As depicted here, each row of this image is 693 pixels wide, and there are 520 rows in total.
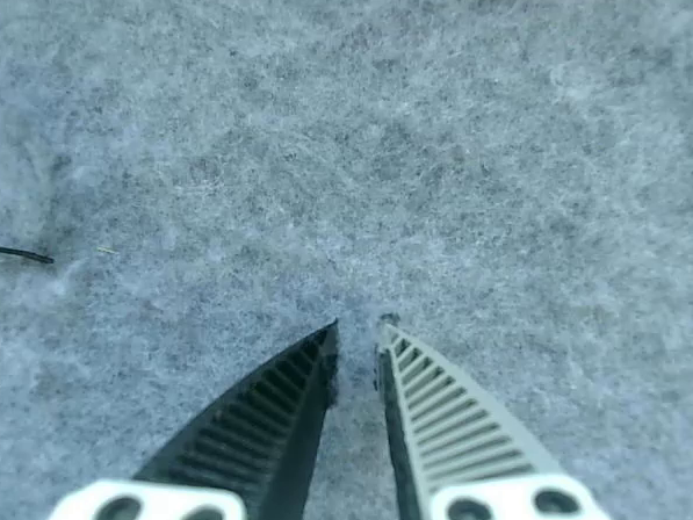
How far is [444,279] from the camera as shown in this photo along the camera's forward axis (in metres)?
0.132

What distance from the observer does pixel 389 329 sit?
12.9 centimetres

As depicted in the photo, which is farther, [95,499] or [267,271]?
[267,271]

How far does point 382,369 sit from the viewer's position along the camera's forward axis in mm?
119

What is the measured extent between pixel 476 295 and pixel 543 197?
0.029m

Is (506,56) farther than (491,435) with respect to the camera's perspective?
Yes

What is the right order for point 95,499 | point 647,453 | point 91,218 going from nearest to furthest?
1. point 95,499
2. point 647,453
3. point 91,218

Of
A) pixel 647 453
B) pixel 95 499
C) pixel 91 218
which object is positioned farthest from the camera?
pixel 91 218

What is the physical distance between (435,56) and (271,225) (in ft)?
0.200

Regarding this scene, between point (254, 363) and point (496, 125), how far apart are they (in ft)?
0.285

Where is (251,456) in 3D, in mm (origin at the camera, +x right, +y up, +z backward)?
(-16, -33, -89)

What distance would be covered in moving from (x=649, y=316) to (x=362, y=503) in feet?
0.275

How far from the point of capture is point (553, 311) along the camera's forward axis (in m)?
0.128

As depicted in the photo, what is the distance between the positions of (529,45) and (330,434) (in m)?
0.111

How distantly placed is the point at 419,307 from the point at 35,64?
0.127 m

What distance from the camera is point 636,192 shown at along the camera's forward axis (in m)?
0.127

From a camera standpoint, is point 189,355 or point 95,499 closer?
point 95,499

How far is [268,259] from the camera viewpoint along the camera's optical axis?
0.452 ft

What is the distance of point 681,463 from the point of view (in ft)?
0.403

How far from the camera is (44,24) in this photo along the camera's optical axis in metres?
0.150

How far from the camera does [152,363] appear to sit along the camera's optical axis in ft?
0.461

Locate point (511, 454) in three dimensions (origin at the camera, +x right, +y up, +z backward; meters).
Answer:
(0.027, -0.032, -0.087)

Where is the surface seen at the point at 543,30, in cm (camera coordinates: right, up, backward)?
(5.0, 5.8, -13.2)
